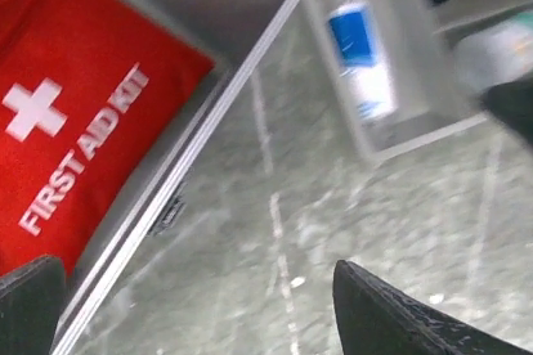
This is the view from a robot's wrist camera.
Measured only along the gripper's pointing direction, how far away from the fingertips is the grey divided tray near (420, 32)?
A: 2.1 inches
B: 10.0 inches
C: 1.0 inches
D: 4.6 inches
B
Which direction and how far sideways to align the fingertips with the grey divided tray near (420, 32)?
A: left 5.6 inches
B: right 5.6 inches
B
